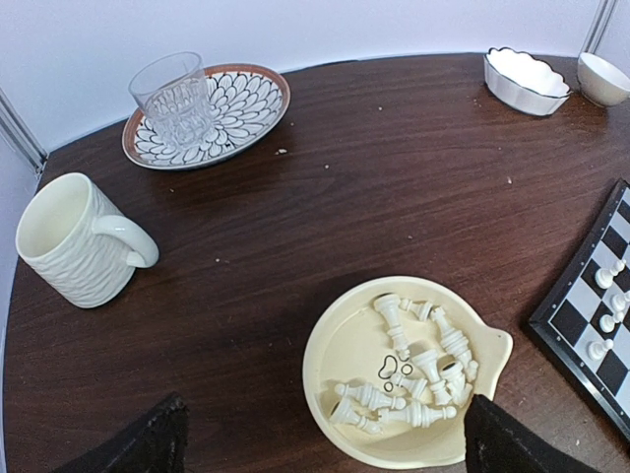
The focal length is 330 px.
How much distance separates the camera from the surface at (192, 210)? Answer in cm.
31.3 centimeters

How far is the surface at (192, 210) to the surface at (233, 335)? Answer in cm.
13.9 centimeters

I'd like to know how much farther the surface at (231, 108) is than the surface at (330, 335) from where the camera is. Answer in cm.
15.8 centimeters

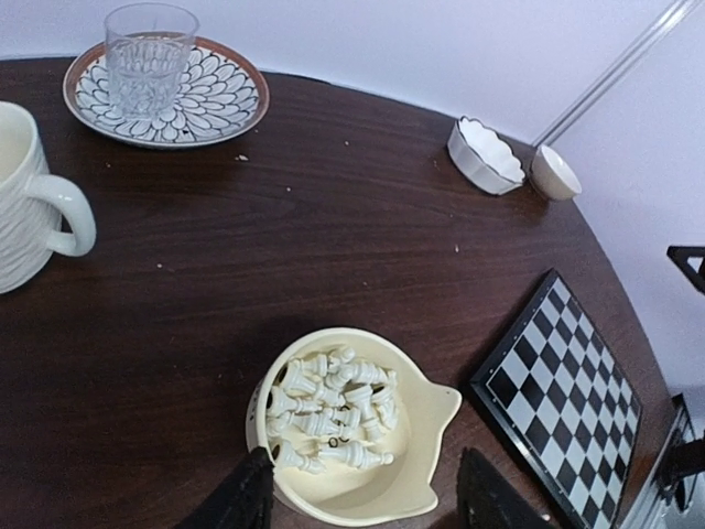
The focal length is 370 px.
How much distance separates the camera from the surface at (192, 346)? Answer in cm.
22.5 centimeters

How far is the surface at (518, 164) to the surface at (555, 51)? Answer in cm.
29.5 centimeters

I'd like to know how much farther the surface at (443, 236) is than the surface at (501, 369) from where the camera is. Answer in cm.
8.8 centimeters

